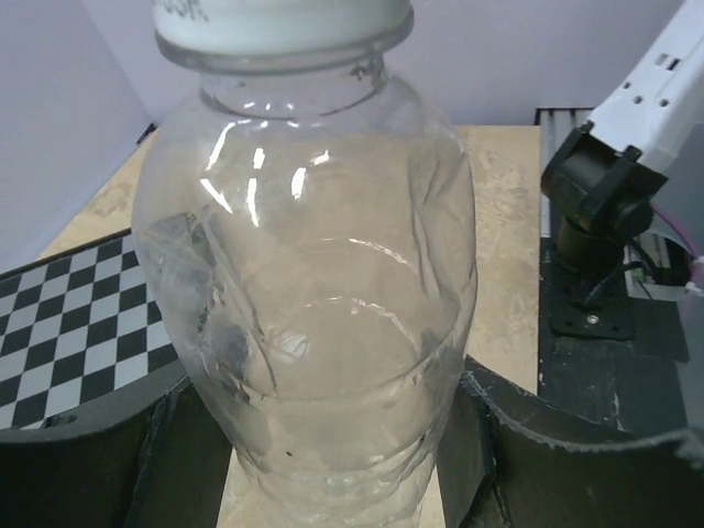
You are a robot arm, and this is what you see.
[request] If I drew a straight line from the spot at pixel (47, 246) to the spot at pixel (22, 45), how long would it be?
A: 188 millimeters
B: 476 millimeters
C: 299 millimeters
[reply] C
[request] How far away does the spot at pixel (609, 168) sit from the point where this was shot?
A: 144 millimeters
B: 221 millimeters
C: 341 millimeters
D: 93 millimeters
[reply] C
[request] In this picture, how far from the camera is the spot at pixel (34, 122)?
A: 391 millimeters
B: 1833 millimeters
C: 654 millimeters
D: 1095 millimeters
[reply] C
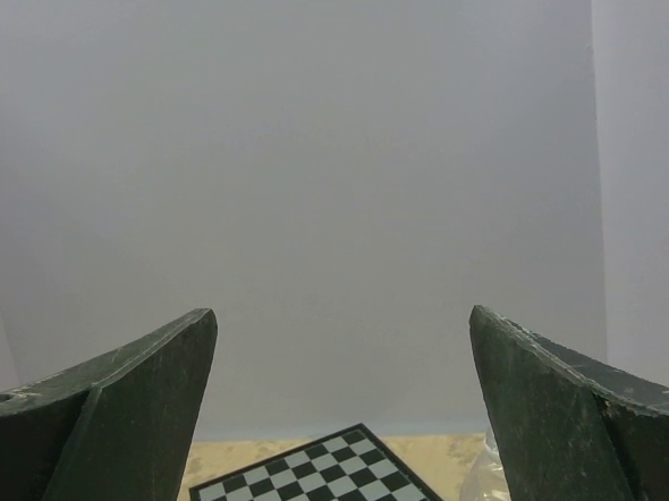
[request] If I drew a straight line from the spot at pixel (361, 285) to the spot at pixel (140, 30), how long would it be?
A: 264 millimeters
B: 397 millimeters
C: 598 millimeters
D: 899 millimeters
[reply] C
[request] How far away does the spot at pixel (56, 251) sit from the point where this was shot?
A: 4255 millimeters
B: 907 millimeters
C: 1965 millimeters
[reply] B
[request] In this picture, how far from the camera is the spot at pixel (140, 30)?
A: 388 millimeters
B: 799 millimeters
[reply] B
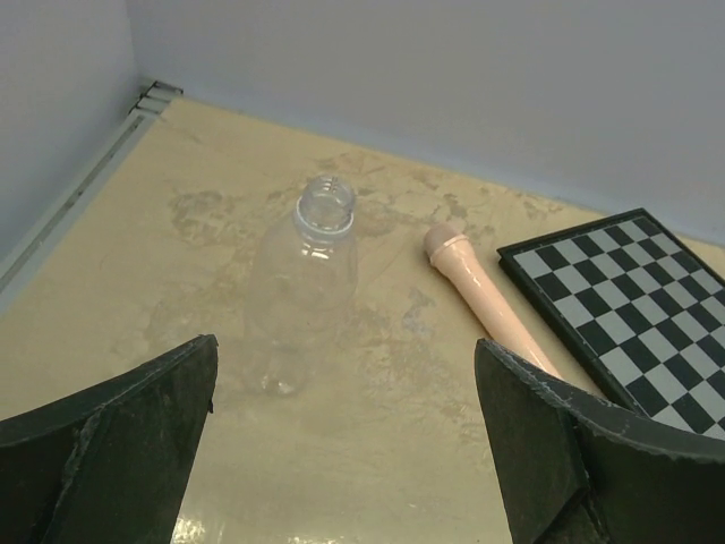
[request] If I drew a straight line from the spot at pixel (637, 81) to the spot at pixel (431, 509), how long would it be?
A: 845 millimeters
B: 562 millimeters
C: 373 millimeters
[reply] B
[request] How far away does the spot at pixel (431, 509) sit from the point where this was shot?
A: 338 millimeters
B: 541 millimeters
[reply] A
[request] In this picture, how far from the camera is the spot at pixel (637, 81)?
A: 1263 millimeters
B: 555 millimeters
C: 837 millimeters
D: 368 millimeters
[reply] B
